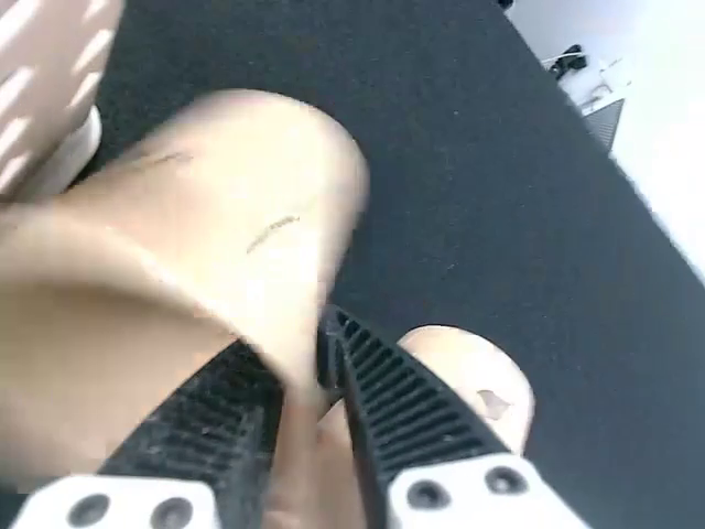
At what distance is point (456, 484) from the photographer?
7.7 cm

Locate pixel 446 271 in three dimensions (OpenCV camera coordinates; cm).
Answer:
(4.8, 0.6, 23.8)

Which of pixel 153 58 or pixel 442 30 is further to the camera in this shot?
pixel 442 30

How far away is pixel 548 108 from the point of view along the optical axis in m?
0.296

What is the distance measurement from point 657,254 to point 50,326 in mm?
335

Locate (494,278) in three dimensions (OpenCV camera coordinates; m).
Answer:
(0.076, 0.010, 0.256)

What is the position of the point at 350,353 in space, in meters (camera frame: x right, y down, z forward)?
(0.001, 0.022, 0.114)

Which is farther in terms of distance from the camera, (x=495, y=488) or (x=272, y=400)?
(x=272, y=400)

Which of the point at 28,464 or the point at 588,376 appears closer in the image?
the point at 28,464

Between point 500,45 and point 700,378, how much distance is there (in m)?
0.245

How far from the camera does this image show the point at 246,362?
109 millimetres

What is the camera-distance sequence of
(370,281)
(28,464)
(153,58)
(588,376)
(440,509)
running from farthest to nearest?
(588,376) → (370,281) → (153,58) → (28,464) → (440,509)

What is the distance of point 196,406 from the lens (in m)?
0.096

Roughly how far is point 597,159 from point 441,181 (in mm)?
116

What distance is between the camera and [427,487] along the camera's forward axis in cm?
7.8

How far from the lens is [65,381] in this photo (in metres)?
0.129

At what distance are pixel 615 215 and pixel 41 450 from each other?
0.315 m

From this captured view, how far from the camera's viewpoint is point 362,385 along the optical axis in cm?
10.3

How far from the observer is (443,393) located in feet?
0.327

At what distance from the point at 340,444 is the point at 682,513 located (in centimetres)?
27.6

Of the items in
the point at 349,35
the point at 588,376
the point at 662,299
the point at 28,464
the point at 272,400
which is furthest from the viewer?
the point at 662,299

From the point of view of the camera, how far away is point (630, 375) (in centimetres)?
29.6

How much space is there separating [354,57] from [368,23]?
26mm
